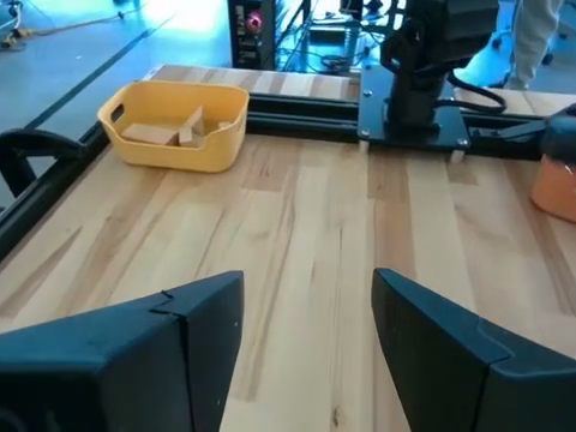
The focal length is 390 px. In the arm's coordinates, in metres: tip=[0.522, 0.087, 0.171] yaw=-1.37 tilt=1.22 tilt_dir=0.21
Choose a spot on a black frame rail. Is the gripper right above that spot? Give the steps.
Black frame rail: at (58, 181)
Spot straight below the gripper: below the image
Offset right in the image ≈ -0.236 m
Offset up in the image ≈ 0.262 m
Image right, in the arm's axes = (cos(yaw), sin(yaw)) = (cos(-1.37), sin(-1.37)) = (0.199, -0.980)
Image up, in the arm's axes = (-sin(yaw), cos(yaw)) = (0.980, 0.199)
Move = offset right × image right + offset up × image up = -0.236 × (0.199, -0.980) + 0.262 × (0.980, 0.199) = (0.210, 0.283) m
New position = tip + move = (0.522, 0.087) + (0.210, 0.283) = (0.732, 0.370) m
Length of the move = √(0.210² + 0.283²) = 0.352 m
Lined up (within 0.02 m)? 0.352 ≥ 0.02, so no
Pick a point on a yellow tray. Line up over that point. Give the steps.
Yellow tray: at (226, 143)
Spot straight below the gripper: below the image
Offset right in the image ≈ -0.061 m
Offset up in the image ≈ 0.293 m
Image right, in the arm's axes = (cos(yaw), sin(yaw)) = (cos(-1.37), sin(-1.37)) = (0.199, -0.980)
Image up, in the arm's axes = (-sin(yaw), cos(yaw)) = (0.980, 0.199)
Move = offset right × image right + offset up × image up = -0.061 × (0.199, -0.980) + 0.293 × (0.980, 0.199) = (0.275, 0.118) m
New position = tip + move = (0.522, 0.087) + (0.275, 0.118) = (0.797, 0.205) m
Length of the move = √(0.275² + 0.118²) = 0.299 m
Lined up before the move (within 0.02 m)? 0.299 ≥ 0.02, so no
